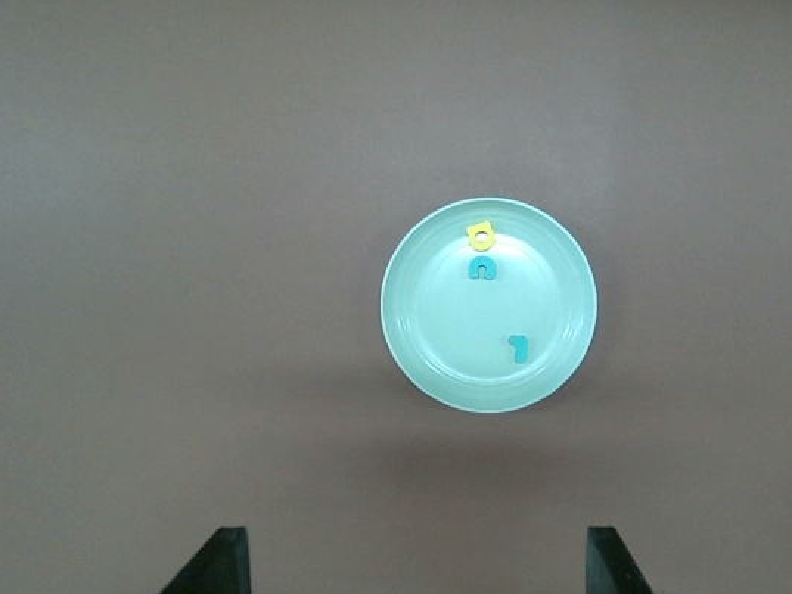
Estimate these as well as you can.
1. Determine whether the green plate at (488,310) is narrower than 27 centimetres.
a. No
b. Yes
b.
2. Tell me the distance from the camera to the green plate at (488,310).
a. 101 centimetres
b. 54 centimetres
b.
